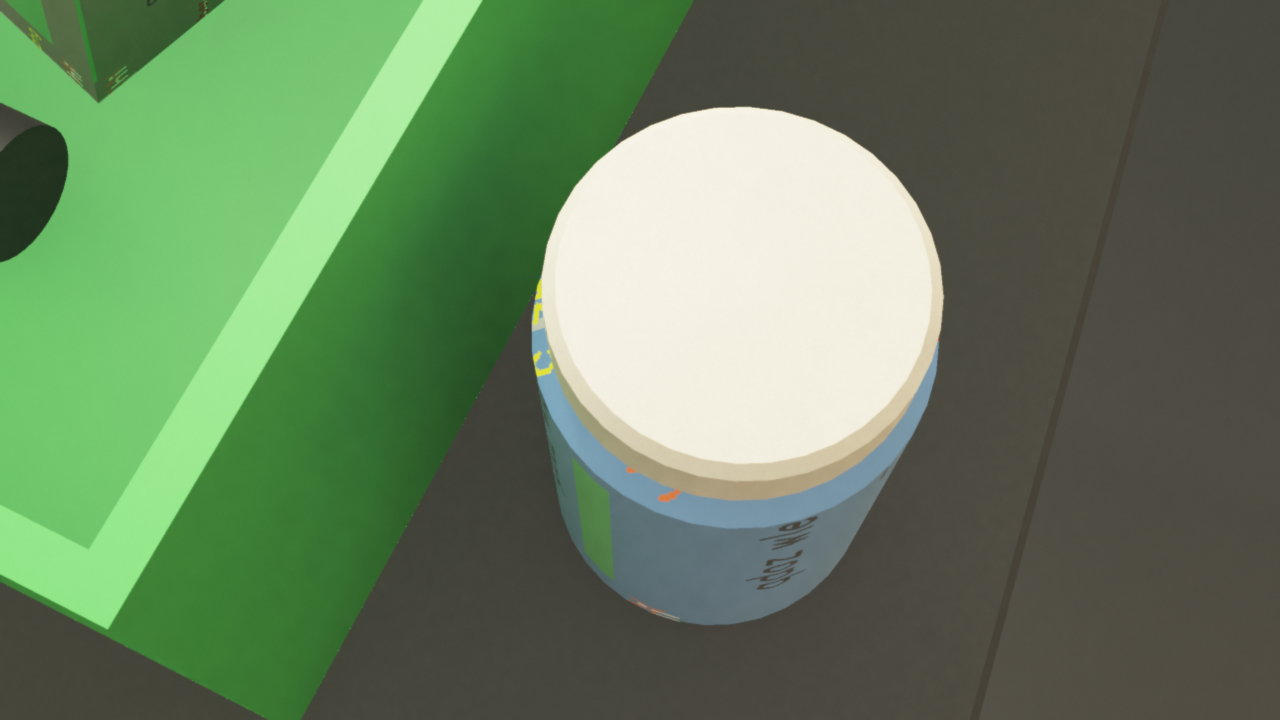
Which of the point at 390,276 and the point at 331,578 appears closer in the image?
the point at 390,276

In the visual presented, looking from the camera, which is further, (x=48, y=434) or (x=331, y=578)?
(x=48, y=434)

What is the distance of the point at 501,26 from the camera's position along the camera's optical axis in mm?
252

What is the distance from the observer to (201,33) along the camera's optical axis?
1.210 feet

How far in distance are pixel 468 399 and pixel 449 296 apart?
51 mm

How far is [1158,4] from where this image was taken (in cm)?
37.6

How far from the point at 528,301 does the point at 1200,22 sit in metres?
0.96

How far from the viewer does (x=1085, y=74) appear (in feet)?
1.21

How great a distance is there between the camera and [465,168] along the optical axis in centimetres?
26.6

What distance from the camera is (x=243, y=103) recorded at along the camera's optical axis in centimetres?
36.3

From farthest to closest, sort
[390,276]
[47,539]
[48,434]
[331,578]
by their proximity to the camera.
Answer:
[48,434], [331,578], [390,276], [47,539]

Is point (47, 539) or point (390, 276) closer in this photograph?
point (47, 539)

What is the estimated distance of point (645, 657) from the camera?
0.33 m

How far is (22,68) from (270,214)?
68 mm

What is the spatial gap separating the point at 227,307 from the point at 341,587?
7.4 cm

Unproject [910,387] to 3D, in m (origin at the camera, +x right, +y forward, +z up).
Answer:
(0.038, 0.231, -0.004)

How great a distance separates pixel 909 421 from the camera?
247 mm

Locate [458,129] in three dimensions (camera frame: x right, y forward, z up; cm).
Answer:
(-2.8, 25.4, 3.6)

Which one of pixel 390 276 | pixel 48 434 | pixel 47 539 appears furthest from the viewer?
pixel 48 434

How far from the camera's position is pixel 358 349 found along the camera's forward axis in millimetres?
254

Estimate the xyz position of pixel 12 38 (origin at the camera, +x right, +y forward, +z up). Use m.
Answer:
(-0.142, 0.368, 0.073)

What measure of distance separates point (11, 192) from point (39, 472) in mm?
58

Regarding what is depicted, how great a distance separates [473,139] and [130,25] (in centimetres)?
7.9
